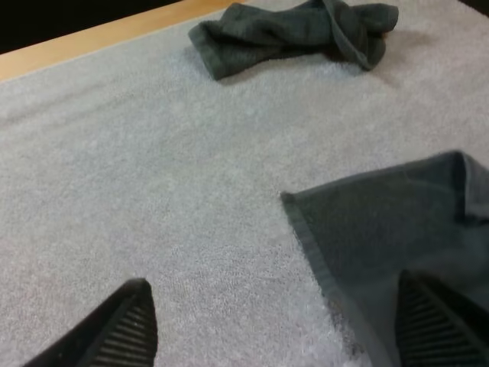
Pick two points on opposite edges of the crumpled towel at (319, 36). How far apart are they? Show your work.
Actual size ≈ 26.1 cm
Opposite edges: (192, 44), (389, 32)
Apparent size = sqrt((389 - 192)^2 + (44 - 32)^2) = 197 px
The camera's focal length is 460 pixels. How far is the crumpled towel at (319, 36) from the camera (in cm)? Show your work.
Depth = focal length * actual size / apparent size = 460 * 26.1 / 197 = 60.9 cm
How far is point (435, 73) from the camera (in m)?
0.590
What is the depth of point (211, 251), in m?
0.416
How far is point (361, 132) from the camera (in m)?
0.517
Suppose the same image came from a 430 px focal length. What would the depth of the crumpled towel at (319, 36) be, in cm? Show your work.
Depth = focal length * actual size / apparent size = 430 * 26.1 / 197 = 57.0 cm
